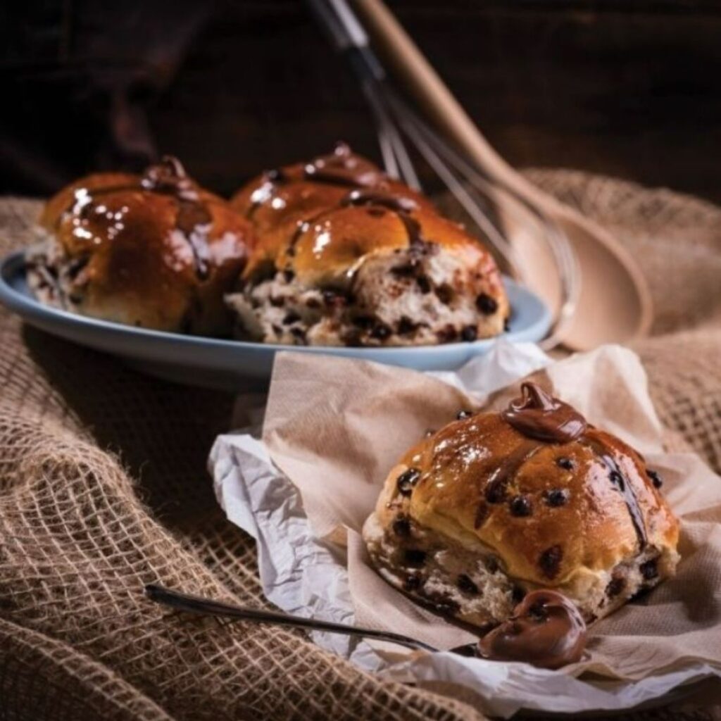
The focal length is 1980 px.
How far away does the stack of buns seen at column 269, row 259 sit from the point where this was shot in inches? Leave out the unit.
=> 27.2
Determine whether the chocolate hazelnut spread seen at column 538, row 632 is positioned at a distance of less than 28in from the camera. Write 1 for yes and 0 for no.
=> 1
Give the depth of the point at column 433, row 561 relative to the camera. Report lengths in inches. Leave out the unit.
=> 21.8
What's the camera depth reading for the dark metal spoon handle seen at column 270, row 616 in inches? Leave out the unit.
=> 20.9
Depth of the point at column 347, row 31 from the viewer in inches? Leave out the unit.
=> 33.9
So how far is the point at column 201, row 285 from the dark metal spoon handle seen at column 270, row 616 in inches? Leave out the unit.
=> 7.5
